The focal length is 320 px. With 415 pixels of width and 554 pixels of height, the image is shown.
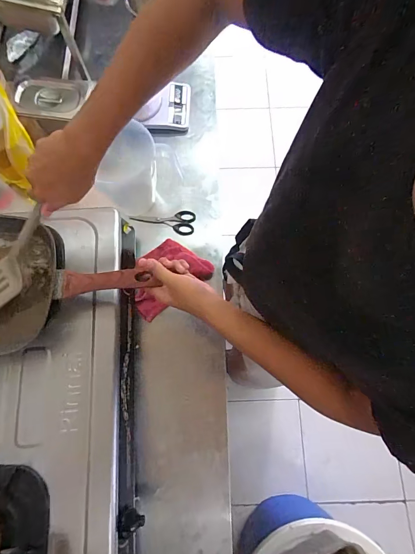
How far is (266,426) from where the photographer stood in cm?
151.5

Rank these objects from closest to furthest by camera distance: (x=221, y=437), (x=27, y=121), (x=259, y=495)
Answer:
1. (x=221, y=437)
2. (x=27, y=121)
3. (x=259, y=495)

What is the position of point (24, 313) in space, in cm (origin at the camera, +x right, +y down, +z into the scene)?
(-32.0, 6.4, 56.4)

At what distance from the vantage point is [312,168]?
410 millimetres

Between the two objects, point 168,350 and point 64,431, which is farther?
point 168,350

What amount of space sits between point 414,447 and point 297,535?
0.85 m

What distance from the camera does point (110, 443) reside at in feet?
1.82

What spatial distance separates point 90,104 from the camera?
38.1 cm

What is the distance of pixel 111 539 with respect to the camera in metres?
0.50

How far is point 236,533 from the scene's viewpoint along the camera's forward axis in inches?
48.15

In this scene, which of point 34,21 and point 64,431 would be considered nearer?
point 64,431

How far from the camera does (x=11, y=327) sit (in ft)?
1.81

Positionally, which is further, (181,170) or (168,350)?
(181,170)

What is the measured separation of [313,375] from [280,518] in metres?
1.18

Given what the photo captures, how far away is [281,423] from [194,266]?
115.4 centimetres

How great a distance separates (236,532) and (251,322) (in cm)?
116.4

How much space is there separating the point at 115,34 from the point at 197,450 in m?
1.16

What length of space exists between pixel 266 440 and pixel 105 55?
1.62 m

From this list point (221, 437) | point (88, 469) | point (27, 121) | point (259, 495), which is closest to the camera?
point (88, 469)

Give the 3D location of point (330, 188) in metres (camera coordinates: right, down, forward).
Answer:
(0.160, -0.115, 0.420)

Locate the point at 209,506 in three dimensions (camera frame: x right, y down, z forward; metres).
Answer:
(0.005, 0.435, 0.612)

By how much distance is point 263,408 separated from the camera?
1558 mm

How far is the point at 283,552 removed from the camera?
92.9cm
